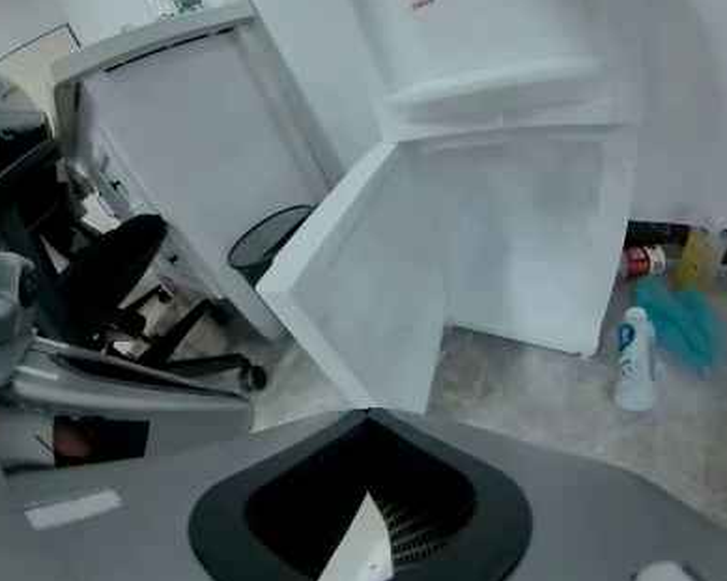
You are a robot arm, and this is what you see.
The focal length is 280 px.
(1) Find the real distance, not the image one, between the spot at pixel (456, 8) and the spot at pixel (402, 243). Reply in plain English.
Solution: Estimated: 0.264 m.
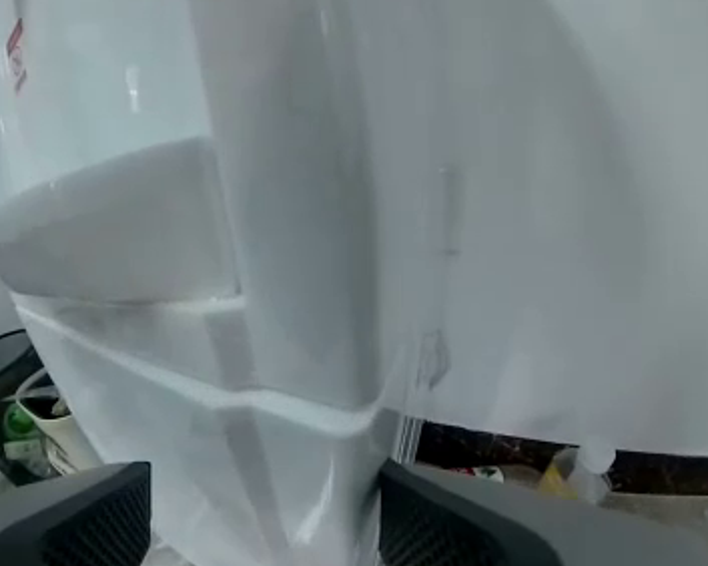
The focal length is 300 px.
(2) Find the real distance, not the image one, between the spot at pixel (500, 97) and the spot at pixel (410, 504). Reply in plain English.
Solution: Estimated: 0.281 m.
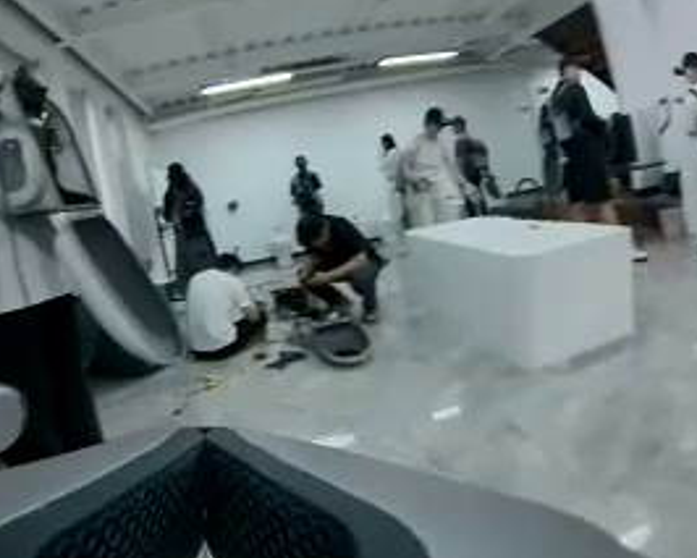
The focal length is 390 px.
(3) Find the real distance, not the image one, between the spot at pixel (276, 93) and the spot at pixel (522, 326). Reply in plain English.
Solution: Estimated: 3.281 m.
